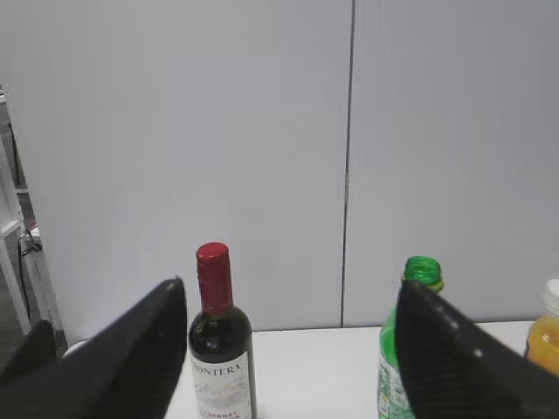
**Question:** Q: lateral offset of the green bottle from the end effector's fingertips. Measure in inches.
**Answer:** right: 3.6

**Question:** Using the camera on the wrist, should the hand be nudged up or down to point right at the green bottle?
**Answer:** down

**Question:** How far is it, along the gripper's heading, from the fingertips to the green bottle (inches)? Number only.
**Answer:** 7.2

